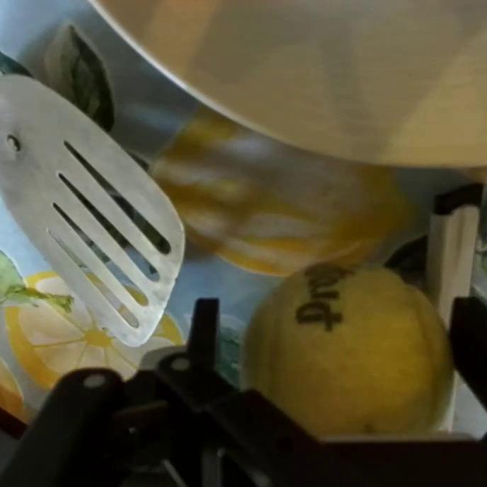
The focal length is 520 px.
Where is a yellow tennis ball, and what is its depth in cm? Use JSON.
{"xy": [352, 361], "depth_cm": 14.0}
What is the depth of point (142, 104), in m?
0.171
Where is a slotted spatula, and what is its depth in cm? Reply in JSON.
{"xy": [22, 177], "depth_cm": 18.0}
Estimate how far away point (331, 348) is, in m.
0.142
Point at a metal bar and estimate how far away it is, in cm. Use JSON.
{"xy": [454, 258], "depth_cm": 17.3}
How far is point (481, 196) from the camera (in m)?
0.169
